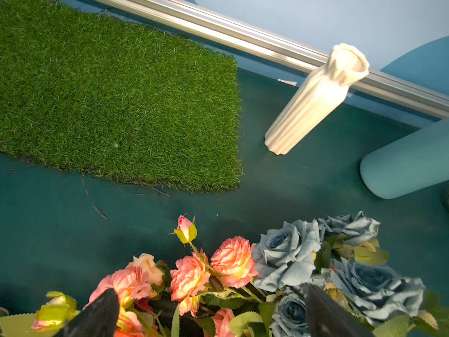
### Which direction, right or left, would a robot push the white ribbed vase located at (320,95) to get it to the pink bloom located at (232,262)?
left

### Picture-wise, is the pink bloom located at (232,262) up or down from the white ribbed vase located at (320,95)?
down

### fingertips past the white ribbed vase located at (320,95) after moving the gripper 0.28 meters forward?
yes

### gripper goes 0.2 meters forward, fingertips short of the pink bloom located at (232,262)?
no

